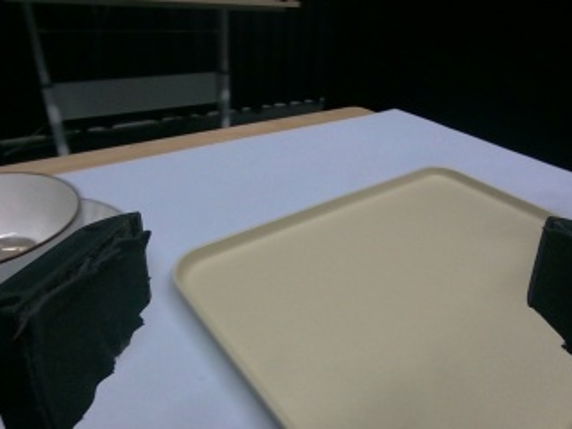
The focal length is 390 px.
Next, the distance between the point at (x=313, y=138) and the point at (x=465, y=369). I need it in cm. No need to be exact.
42 cm
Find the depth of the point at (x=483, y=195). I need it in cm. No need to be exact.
46 cm
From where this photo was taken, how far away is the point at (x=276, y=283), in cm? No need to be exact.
31 cm
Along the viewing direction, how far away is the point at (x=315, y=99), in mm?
2878 mm
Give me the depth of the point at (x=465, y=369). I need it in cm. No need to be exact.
25 cm
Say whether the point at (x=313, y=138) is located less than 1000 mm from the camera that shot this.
yep
